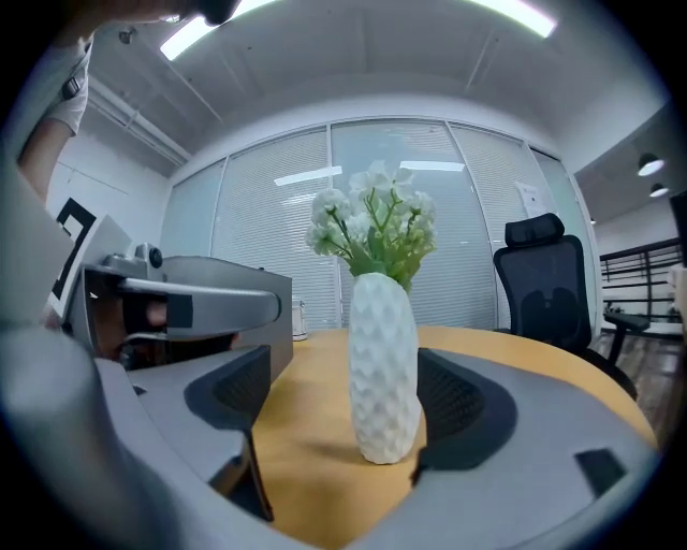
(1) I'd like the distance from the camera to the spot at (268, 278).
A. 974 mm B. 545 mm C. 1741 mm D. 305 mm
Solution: D
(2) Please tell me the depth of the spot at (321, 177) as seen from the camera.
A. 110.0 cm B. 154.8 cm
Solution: A
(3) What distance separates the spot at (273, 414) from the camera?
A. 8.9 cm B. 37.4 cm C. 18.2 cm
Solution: C
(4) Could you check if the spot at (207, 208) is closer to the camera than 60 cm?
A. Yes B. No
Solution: B
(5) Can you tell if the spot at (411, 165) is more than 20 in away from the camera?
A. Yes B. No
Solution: A
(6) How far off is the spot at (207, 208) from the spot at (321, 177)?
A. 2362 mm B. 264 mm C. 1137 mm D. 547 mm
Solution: C
